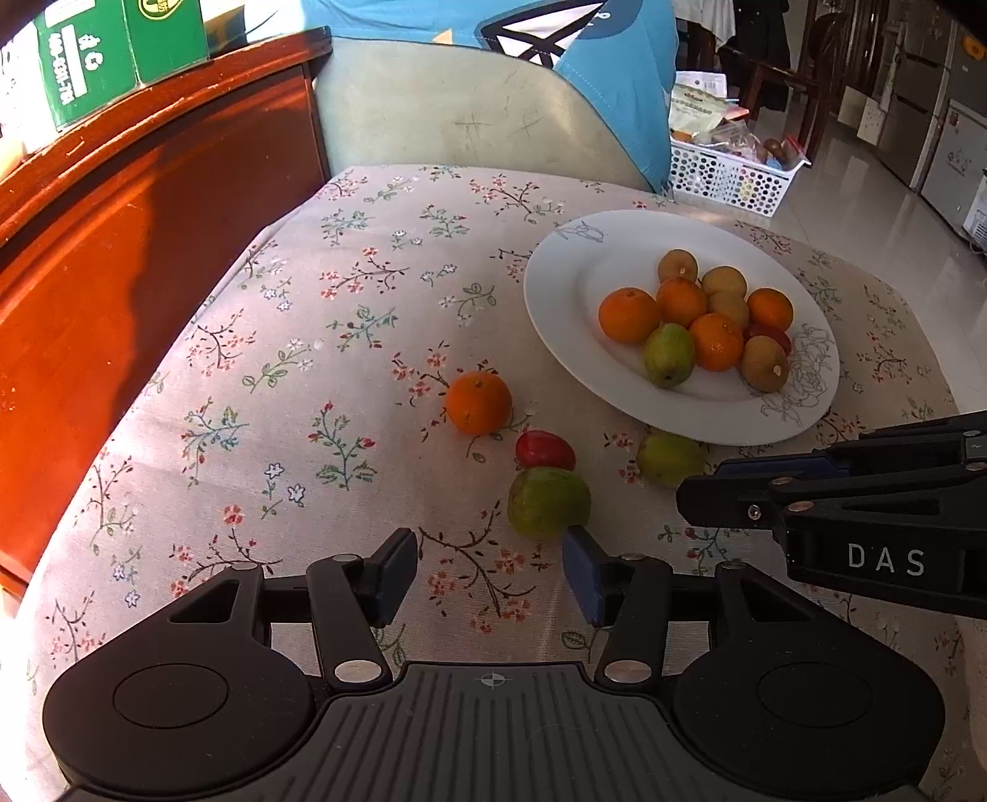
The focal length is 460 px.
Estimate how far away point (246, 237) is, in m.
0.316
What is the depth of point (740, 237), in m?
0.322
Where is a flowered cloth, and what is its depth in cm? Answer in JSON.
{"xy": [289, 432], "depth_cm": 22.0}
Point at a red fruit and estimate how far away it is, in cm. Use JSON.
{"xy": [540, 449], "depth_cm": 19.6}
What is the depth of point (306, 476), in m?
0.205
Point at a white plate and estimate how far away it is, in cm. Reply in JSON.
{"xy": [598, 255], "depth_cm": 28.8}
